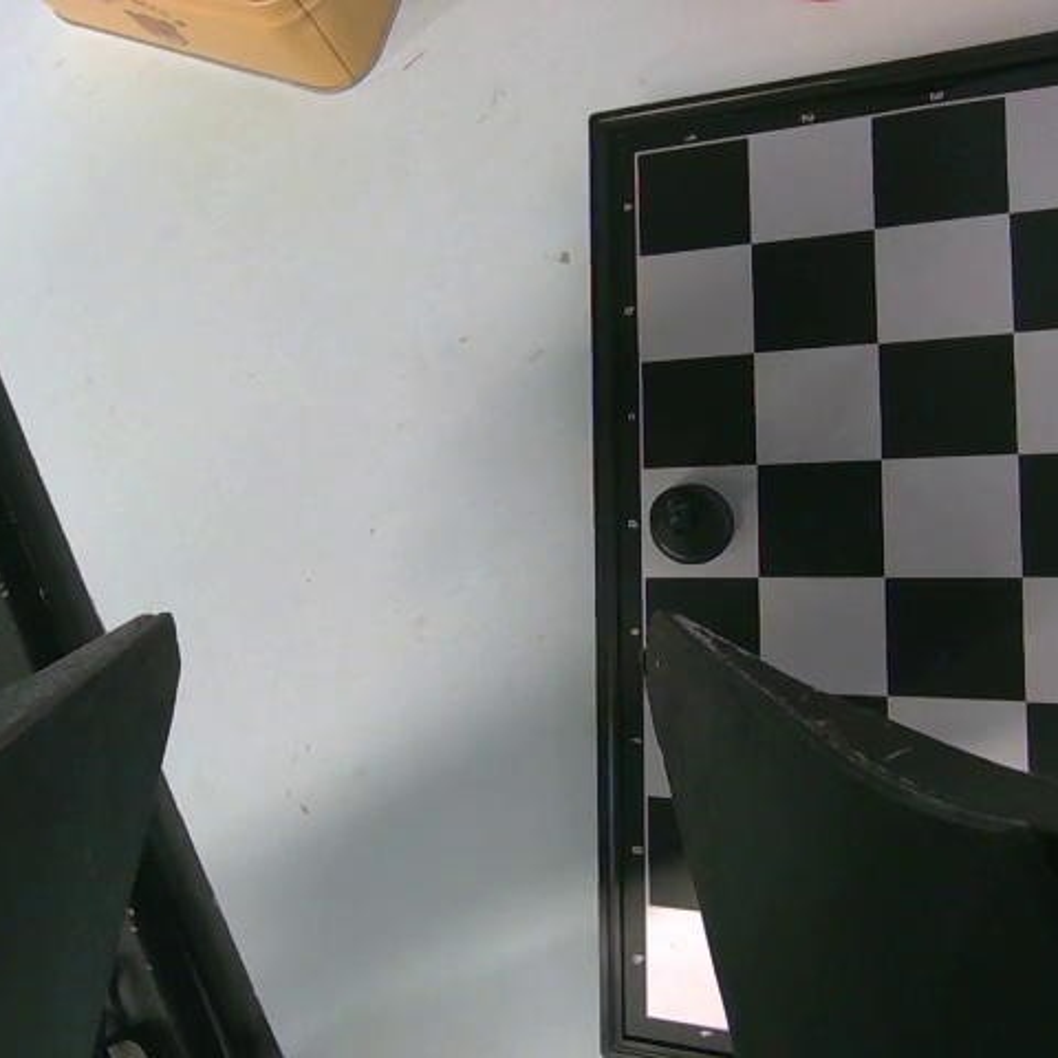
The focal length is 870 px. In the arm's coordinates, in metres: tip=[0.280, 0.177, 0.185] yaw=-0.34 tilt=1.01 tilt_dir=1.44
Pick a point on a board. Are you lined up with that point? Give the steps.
Board: pixel (821, 400)
Where the gripper would land if it went straight down: (563, 617)
Error right in the picture ≈ 0.086 m
Error up in the picture ≈ 0.066 m
Picture right, in the arm's axes = (cos(yaw), sin(yaw)) = (cos(-0.34), sin(-0.34)) = (0.943, -0.333)
Picture up, in the arm's axes = (-sin(yaw), cos(yaw)) = (0.333, 0.943)
Move = error right × picture right + error up × picture up = 0.086 × (0.943, -0.333) + 0.066 × (0.333, 0.943) = (0.103, 0.034) m
Goal = tip + move = (0.280, 0.177) + (0.103, 0.034) = (0.383, 0.211) m
Distance to move = √(0.103² + 0.034²) = 0.108 m
Lined up (within 0.02 m)? 0.108 ≥ 0.02, so no
